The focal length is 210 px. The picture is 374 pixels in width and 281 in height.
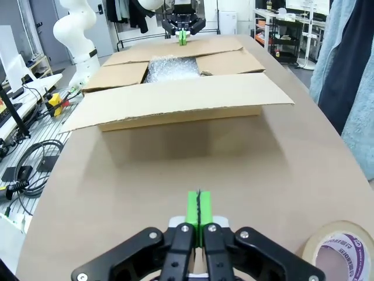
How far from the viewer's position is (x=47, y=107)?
77.2 cm

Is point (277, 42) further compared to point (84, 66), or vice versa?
point (277, 42)

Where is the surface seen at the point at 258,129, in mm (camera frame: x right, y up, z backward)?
(138, 31, -392)

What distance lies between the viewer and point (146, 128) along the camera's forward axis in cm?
43.2

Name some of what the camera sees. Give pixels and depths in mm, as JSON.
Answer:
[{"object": "tape roll", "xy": [342, 252], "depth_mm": 194}]

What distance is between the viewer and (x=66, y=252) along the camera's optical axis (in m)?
0.240

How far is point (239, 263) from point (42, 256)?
0.303m

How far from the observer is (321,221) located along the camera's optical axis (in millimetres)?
240

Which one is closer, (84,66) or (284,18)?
(84,66)

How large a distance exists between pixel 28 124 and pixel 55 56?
13.985ft

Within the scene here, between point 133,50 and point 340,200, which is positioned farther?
point 133,50

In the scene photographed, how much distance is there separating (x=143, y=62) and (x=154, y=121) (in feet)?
0.467

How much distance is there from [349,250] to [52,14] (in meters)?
5.031

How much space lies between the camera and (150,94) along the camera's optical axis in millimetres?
313

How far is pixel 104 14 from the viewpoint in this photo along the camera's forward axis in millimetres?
3108

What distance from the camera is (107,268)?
7.4 cm

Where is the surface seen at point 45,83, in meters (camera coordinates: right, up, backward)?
(-0.820, 0.357, -0.978)

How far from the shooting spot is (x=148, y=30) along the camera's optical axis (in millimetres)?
3663
